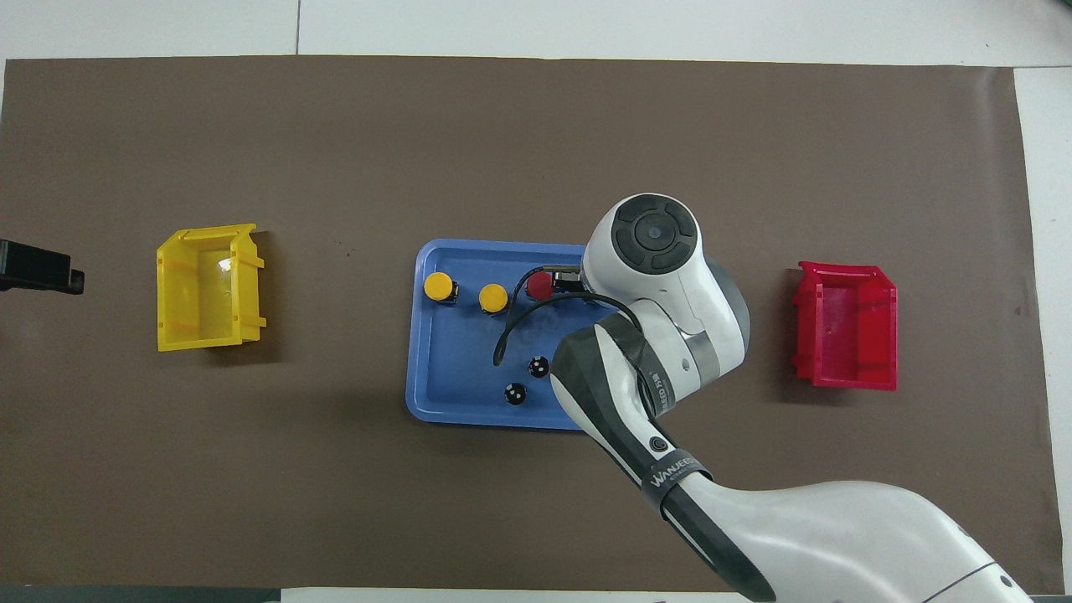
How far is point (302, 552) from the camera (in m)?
0.812
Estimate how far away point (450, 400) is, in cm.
84.0
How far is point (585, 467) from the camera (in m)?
0.831
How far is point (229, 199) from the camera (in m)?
0.877
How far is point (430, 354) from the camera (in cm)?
84.1
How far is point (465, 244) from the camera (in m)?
0.843
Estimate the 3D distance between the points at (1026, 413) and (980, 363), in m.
0.096
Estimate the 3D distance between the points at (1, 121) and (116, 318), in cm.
37.5
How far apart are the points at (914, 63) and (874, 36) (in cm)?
7.5
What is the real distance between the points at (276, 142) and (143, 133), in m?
0.209
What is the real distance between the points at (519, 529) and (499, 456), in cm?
10.5
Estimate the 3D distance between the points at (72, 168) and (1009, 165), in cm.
144.4
